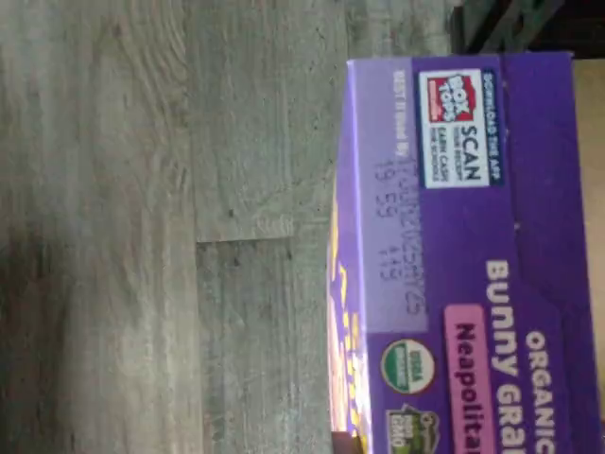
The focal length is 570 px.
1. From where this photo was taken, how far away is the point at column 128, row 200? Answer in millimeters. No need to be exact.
About 493 mm.
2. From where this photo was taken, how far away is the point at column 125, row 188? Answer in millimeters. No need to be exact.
About 494 mm.
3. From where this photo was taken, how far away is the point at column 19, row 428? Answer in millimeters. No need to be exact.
About 482 mm.
